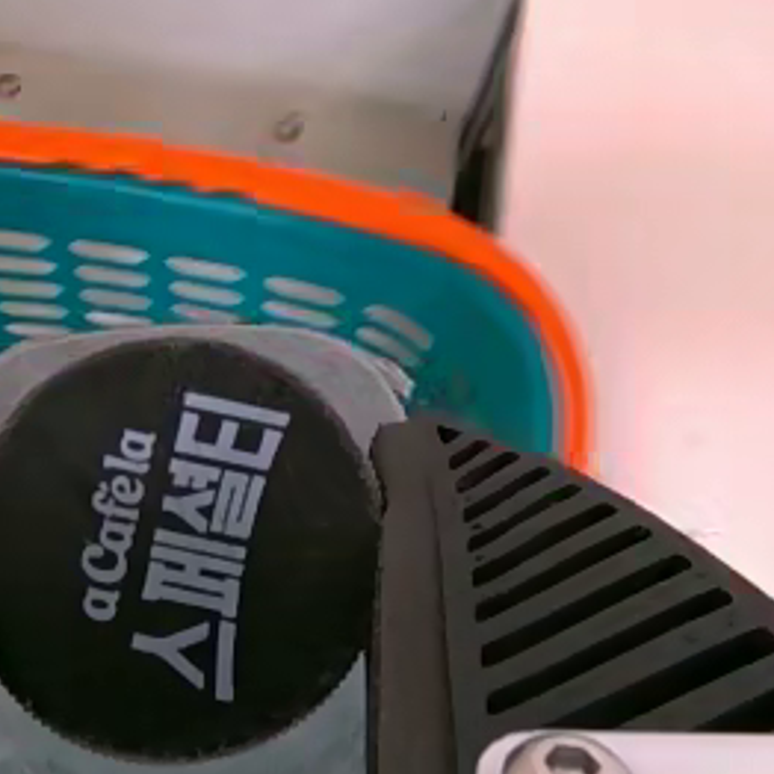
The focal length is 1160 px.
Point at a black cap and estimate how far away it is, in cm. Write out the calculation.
Location: (175, 512)
Edge pixels: (168, 341), (168, 757)
Apparent span = 757 - 341 = 416 px
Physical span ≈ 3.7 cm
Distance = focal length × physical span / apparent span = 1160 × 3.7 / 416 = 10.3 cm
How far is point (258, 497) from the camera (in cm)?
10.4
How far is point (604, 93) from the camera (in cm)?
41.4
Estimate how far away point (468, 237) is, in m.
0.343
